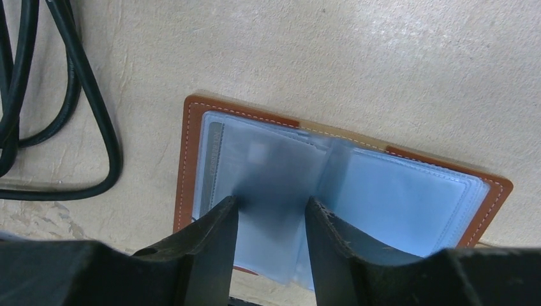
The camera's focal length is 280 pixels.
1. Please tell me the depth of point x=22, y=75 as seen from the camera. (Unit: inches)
It's roughly 5.0 in from the lens.
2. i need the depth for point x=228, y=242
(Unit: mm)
Maybe 102 mm.
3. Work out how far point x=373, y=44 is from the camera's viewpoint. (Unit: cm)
It's 12.1 cm away.
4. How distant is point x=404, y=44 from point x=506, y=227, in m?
Best guess: 0.111 m.
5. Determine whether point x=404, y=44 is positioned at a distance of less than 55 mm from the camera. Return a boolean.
false
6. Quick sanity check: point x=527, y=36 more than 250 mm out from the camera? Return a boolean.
false
